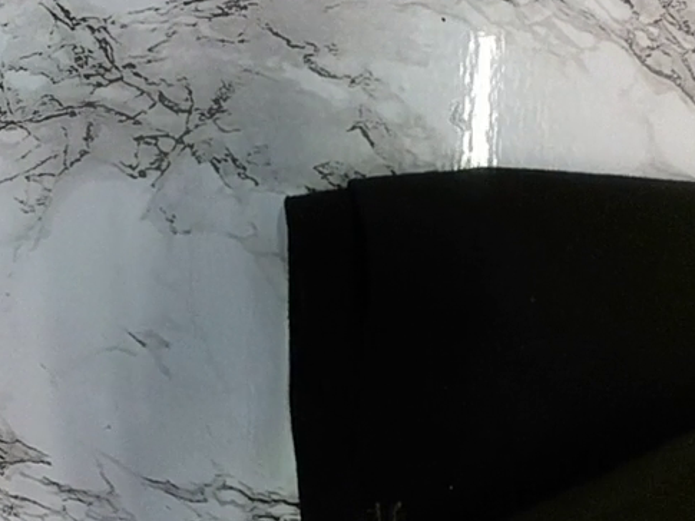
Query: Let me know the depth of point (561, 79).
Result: Approximately 4.8 inches
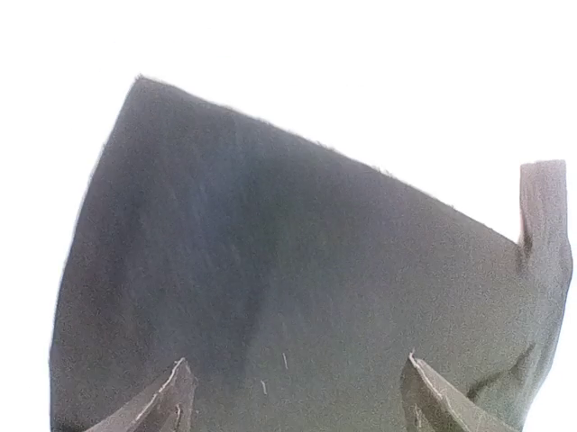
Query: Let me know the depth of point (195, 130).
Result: Approximately 7.0 inches
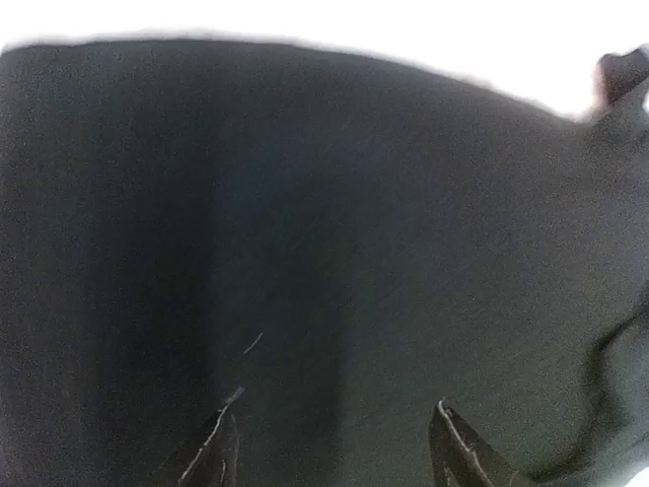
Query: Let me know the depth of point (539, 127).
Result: Approximately 7.5 inches
